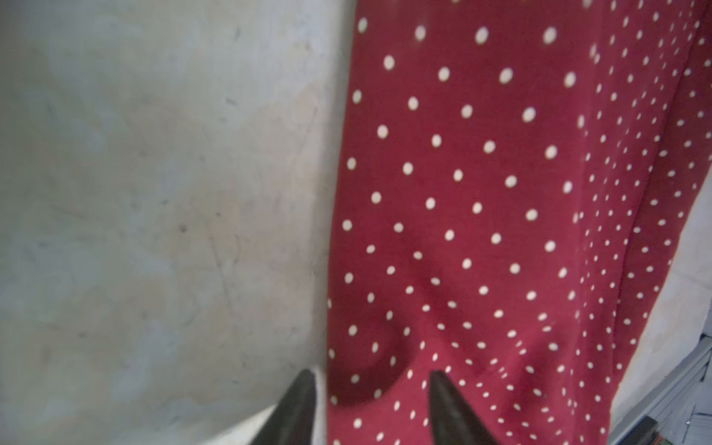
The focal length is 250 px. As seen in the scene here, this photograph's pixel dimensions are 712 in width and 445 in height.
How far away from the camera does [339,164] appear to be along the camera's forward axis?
0.08 m

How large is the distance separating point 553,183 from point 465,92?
0.04 m

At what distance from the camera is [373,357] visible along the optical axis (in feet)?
0.31

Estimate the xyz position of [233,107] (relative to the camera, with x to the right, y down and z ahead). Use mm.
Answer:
(-33, -29, 64)

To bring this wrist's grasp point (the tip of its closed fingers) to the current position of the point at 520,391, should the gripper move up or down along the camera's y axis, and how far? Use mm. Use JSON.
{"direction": "down", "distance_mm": 29}

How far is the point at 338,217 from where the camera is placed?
8.1cm

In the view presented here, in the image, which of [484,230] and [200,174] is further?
[484,230]

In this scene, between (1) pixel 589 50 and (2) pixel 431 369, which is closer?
(1) pixel 589 50

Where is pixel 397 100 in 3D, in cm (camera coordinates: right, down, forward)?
(1.1, -3.5, 7.3)

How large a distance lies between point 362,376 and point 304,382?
24 millimetres

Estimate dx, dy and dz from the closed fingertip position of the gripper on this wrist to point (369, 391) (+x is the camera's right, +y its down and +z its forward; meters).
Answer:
(0.004, 0.009, 0.002)

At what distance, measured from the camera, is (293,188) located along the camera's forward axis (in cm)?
7.4

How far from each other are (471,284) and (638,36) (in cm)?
11.9

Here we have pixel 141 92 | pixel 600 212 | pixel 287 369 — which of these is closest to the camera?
pixel 141 92

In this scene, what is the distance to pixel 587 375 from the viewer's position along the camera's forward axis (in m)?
0.17

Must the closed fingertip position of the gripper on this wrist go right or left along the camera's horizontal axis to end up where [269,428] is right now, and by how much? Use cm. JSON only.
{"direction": "left", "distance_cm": 2.4}

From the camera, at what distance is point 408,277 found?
0.299 ft

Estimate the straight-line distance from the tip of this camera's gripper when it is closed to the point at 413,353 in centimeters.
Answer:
2.2

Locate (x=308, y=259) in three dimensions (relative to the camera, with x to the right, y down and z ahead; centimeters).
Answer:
(-1.7, 0.9, 8.1)

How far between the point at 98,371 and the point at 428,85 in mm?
115

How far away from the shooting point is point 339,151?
7.8cm

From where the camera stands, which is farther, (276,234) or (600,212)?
(600,212)

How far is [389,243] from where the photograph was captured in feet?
0.28

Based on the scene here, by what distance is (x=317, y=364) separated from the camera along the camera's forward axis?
0.304 feet

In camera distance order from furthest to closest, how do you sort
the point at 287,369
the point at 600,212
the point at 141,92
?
1. the point at 600,212
2. the point at 287,369
3. the point at 141,92

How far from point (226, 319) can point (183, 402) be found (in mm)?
28

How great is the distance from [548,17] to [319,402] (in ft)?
0.46
